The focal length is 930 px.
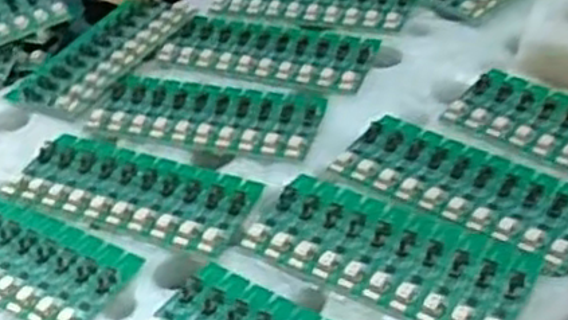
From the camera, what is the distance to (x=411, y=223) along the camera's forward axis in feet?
1.557

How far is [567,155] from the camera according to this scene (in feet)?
1.670

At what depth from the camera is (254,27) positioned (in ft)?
2.087

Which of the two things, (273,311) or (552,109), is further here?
(552,109)

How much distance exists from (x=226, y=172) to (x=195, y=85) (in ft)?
0.293

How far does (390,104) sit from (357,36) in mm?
74

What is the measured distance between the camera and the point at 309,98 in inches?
22.37

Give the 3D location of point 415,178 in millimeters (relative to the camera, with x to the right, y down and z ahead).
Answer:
(71, 10, 503)

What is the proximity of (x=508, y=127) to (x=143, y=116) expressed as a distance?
216 millimetres

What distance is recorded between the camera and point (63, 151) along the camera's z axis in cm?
54.6

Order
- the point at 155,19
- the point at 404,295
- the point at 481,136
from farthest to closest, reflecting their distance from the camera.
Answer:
the point at 155,19 → the point at 481,136 → the point at 404,295

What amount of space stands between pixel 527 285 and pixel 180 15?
32.4 cm

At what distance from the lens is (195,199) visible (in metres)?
0.504

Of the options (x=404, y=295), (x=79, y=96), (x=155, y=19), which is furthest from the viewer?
(x=155, y=19)

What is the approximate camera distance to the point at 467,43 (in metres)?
0.606

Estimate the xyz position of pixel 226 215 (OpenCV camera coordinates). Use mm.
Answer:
(-31, 30, 495)

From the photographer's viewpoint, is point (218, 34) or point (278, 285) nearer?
point (278, 285)

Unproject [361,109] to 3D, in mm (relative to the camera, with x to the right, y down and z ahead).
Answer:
(47, -30, 556)

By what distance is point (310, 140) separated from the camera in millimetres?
536

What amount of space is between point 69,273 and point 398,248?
167 mm

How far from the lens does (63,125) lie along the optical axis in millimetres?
567

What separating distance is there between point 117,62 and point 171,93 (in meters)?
0.052

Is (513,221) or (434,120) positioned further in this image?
(434,120)
